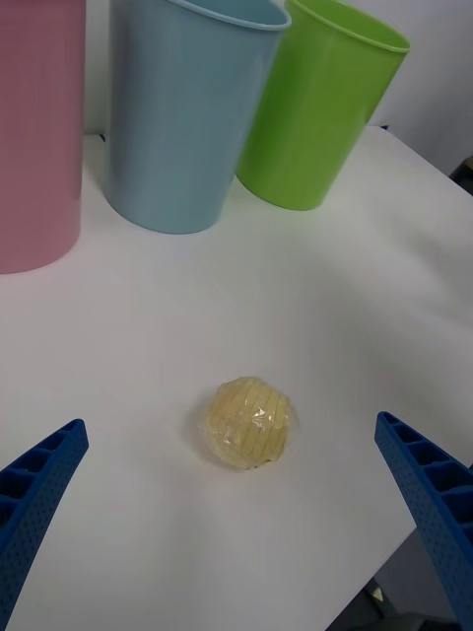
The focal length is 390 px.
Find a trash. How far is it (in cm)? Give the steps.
Pixel: (250, 421)
Endpoints: (212, 396), (282, 452)
Apparent size = sqrt((282 - 212)^2 + (452 - 396)^2) = 90 px
Actual size: about 6.6 cm
Distance = focal length * actual size / apparent size = 390 * 6.6 / 90 = 28.6 cm
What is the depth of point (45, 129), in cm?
28.7
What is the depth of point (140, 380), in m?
0.335
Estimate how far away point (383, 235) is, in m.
0.612
